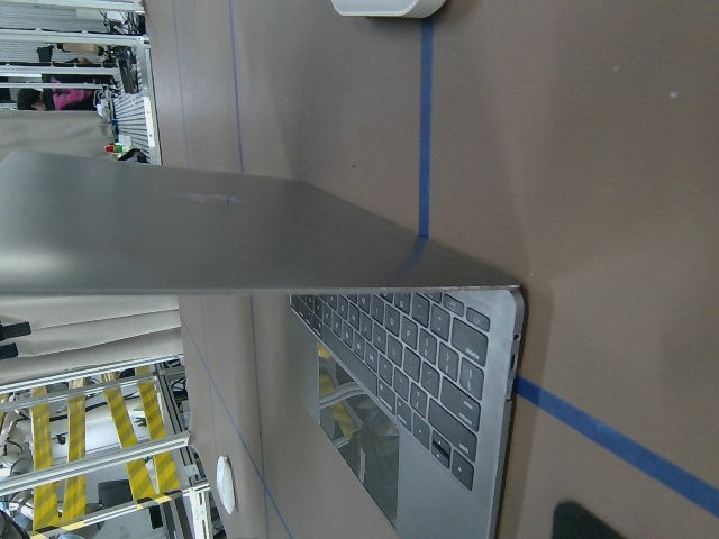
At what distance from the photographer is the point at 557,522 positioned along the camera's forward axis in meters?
0.231

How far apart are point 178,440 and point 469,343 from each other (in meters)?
1.508

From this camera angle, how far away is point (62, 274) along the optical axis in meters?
0.161

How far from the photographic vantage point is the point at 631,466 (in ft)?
0.631

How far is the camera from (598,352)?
0.199 metres

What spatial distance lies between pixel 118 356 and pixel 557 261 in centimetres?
202.8

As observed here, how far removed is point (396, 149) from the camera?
30.9 cm

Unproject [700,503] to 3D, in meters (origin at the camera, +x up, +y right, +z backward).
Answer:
(-0.078, 0.113, -0.170)

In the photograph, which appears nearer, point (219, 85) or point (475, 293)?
point (475, 293)

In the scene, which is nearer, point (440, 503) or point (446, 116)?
point (446, 116)

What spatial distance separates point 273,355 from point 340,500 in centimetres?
19.6

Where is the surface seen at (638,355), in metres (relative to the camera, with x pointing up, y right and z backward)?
(-0.031, 0.099, -0.184)

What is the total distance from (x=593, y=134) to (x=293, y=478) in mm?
546

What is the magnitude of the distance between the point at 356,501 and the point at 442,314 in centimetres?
24.1

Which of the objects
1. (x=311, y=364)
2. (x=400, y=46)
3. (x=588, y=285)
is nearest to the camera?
(x=588, y=285)

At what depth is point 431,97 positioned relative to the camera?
0.271 meters

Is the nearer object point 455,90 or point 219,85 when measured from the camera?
point 455,90

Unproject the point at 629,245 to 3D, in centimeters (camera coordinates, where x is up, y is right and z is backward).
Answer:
(0.8, 9.4, -18.1)

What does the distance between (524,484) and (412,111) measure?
0.201 metres

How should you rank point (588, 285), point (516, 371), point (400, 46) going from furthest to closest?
point (400, 46) → point (516, 371) → point (588, 285)

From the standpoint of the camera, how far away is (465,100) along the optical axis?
24.7cm

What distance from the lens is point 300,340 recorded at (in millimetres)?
514

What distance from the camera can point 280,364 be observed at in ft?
1.947
